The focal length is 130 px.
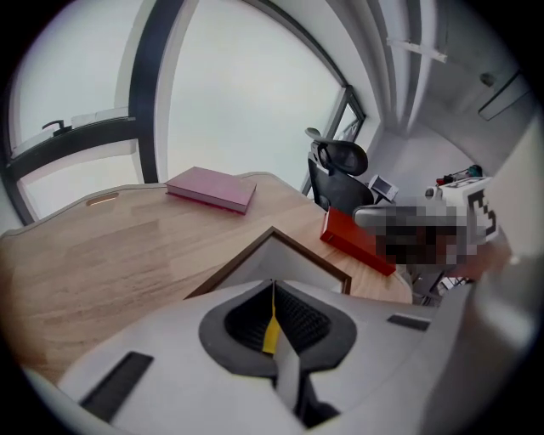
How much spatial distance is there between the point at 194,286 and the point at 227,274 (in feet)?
0.346

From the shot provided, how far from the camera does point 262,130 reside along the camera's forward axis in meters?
0.868

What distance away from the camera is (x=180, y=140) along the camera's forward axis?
0.571 meters

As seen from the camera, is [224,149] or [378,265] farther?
[224,149]

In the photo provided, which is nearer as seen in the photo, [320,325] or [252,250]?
[320,325]

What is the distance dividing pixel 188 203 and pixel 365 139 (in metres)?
2.558

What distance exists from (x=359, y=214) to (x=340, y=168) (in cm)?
45.0

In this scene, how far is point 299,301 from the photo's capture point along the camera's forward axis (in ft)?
0.232

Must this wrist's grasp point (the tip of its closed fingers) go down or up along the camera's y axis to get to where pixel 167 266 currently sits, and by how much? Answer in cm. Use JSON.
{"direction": "down", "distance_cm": 2.8}

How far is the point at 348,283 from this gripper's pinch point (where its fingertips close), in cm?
9.2

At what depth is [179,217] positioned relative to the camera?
0.842 ft

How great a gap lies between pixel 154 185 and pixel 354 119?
2.675 metres

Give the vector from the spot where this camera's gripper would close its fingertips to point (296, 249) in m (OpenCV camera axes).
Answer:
(0.025, -0.011, 0.051)

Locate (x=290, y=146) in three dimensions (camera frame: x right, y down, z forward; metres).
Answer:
(0.190, -0.692, 1.160)

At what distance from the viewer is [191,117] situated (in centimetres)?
53.2

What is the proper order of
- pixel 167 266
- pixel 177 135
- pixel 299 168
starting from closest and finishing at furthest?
1. pixel 167 266
2. pixel 177 135
3. pixel 299 168

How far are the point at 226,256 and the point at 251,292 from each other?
15.5 cm

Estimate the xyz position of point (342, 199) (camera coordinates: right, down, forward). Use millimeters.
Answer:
(368, -90, 602)

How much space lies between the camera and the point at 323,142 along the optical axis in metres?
0.435

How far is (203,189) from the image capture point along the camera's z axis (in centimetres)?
31.0

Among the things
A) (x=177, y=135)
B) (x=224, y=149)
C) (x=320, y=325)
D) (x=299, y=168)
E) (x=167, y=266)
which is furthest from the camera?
(x=299, y=168)

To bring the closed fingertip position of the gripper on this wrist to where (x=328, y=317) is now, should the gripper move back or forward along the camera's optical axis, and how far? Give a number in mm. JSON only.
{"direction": "back", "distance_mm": 62}

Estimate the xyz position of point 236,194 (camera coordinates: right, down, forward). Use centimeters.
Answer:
(-9.1, -5.8, 33.2)

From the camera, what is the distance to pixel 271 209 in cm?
38.3

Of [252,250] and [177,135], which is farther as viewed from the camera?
[177,135]

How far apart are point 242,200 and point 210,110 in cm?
67.8

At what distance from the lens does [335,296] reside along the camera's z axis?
0.067 metres
